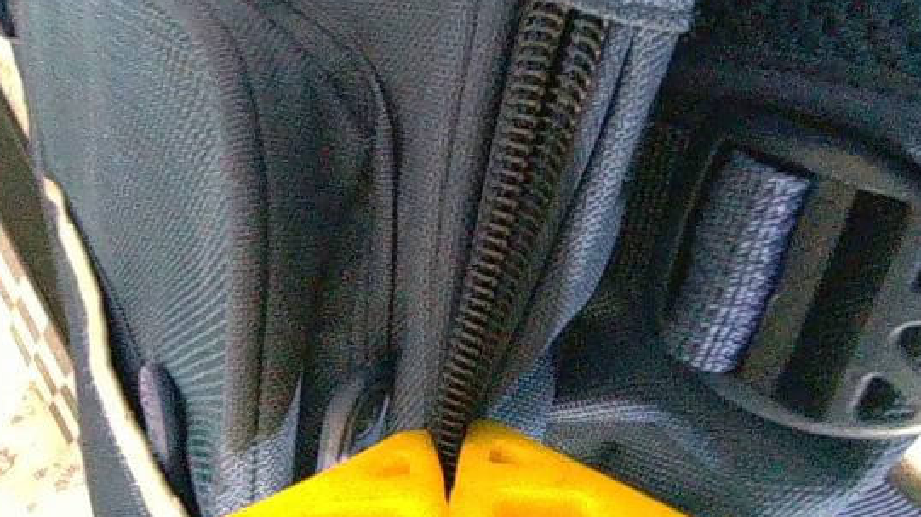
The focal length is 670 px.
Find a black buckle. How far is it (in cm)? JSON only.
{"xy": [855, 293], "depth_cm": 8.3}
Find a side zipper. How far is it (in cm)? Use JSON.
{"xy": [560, 39], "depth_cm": 7.6}
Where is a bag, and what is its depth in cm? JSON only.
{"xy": [499, 46], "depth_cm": 7.9}
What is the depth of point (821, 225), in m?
0.084
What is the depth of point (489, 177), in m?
0.083
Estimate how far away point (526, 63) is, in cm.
7.8
